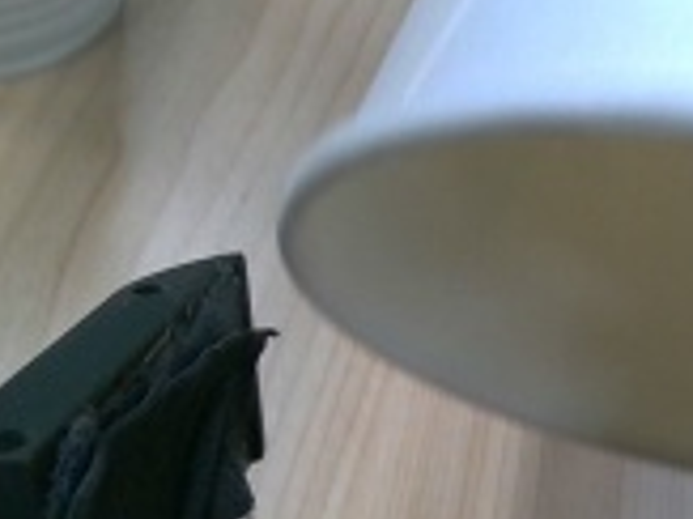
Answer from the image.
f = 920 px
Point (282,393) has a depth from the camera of 21.3 cm.
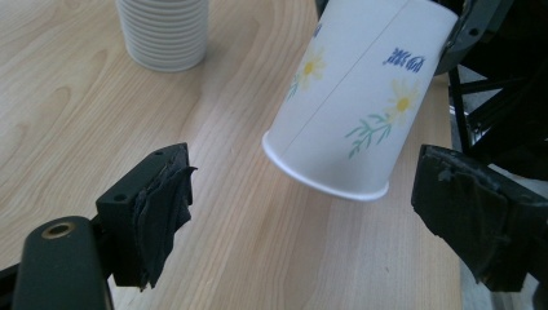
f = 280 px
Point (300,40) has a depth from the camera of 32.5 cm.
